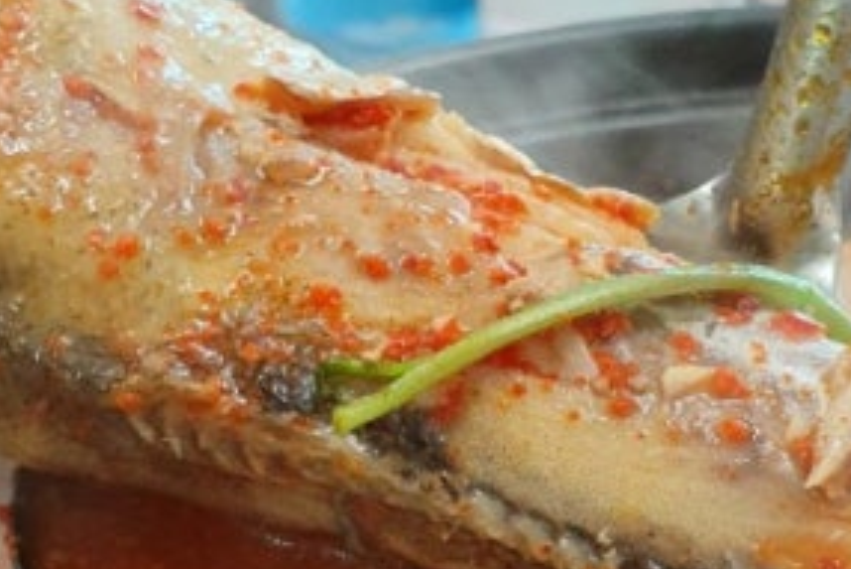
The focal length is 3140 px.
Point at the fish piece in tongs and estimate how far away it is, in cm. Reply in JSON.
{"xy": [611, 475], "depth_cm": 43.0}
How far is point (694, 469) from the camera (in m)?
0.430
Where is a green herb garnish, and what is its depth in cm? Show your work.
Location: (566, 308)
Opposite edges: (322, 385), (810, 284)
Size in the image = √((810 - 322)² + (385 - 284)²) = 498 px
True size ≈ 6.8 cm
Depth = focal length × true size / size in the image = 3140 × 6.8 / 498 = 42.9 cm
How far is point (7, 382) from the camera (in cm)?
44.5
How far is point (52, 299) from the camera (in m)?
0.440
